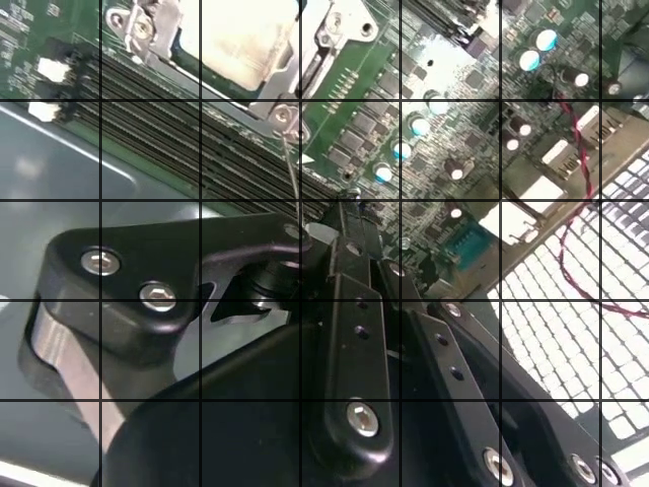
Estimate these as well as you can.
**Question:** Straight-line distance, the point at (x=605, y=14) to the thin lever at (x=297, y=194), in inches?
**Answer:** Roughly 6.1 inches in a straight line.

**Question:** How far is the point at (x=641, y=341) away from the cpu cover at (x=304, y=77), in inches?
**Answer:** ~6.4 inches

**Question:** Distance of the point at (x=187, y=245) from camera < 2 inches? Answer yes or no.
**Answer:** no

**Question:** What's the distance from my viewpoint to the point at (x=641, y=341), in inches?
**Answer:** 5.0 inches from the camera.

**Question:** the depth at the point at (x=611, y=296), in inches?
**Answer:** Looks like 5.6 inches.

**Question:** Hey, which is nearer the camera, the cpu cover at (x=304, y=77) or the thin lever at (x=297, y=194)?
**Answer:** Going with the cpu cover.

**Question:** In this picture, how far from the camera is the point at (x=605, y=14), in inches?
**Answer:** It's about 6.6 inches away.

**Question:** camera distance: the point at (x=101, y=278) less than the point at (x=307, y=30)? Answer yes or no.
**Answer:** yes

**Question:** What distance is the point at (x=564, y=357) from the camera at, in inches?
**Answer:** The point at (x=564, y=357) sits about 5.8 inches away.

